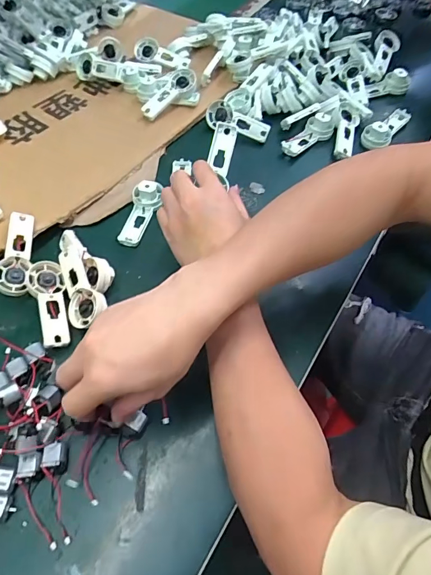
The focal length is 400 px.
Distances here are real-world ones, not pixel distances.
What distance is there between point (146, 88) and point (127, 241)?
0.258m

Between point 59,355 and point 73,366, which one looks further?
point 59,355

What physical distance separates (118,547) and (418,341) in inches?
18.94

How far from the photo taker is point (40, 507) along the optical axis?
332 mm

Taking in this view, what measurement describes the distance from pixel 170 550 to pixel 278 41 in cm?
66.4

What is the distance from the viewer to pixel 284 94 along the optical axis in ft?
1.976

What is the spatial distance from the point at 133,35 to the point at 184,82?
245 millimetres

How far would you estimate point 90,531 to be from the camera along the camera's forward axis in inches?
12.76

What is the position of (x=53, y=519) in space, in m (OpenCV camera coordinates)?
(-0.132, 0.188, 0.328)

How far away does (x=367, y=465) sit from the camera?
497 millimetres

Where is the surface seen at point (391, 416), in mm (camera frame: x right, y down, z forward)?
(223, 164, 513)

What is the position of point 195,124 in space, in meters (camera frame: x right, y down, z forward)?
(-0.031, -0.243, 0.604)

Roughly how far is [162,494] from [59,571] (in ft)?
0.302

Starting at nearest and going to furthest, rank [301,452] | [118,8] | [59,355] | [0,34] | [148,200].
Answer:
[301,452] < [59,355] < [148,200] < [0,34] < [118,8]

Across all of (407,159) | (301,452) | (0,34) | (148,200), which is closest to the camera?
(301,452)

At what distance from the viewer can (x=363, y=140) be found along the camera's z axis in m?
0.575

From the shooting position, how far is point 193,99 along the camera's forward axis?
59.5 centimetres

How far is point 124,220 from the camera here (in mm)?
499

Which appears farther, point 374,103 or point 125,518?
point 374,103

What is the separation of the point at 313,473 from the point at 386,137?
471 mm

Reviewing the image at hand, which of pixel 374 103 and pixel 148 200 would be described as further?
pixel 374 103

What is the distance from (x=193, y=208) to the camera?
37.7 cm

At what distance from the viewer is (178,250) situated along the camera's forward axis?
38.7cm
